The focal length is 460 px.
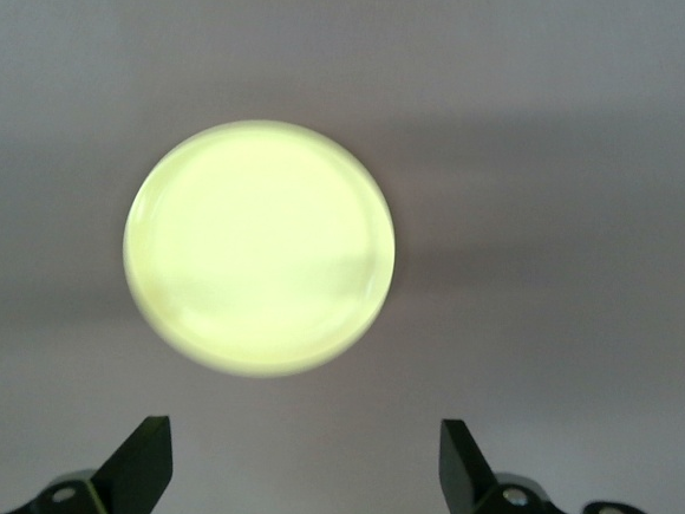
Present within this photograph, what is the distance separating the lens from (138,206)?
0.984 feet

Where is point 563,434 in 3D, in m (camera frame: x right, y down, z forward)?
(0.206, 0.165, 0.420)

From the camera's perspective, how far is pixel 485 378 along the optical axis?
39.0 centimetres

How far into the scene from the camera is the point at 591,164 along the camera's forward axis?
0.329 meters

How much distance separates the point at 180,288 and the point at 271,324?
0.072 metres

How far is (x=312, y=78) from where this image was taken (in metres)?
0.293

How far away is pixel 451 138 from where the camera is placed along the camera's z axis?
31.5cm

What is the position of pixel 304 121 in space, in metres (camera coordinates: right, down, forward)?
(-0.025, -0.090, 0.302)

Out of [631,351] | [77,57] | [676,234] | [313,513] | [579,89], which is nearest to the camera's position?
[77,57]

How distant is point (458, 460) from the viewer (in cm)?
12.2

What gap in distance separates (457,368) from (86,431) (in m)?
0.316

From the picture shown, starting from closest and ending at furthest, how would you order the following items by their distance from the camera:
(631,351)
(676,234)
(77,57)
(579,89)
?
(77,57), (579,89), (676,234), (631,351)

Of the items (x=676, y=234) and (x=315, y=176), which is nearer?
(x=315, y=176)

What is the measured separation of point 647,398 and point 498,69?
32.9 centimetres

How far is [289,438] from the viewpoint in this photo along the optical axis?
0.396 m

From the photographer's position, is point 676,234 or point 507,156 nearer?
point 507,156

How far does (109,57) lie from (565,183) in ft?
1.041

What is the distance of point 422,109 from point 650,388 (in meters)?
0.330

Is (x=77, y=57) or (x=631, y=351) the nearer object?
(x=77, y=57)

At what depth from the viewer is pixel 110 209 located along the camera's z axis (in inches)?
12.31

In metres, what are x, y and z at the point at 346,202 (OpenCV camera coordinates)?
(0.003, -0.038, 0.319)

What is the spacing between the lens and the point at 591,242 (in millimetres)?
352

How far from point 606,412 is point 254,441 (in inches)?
12.62
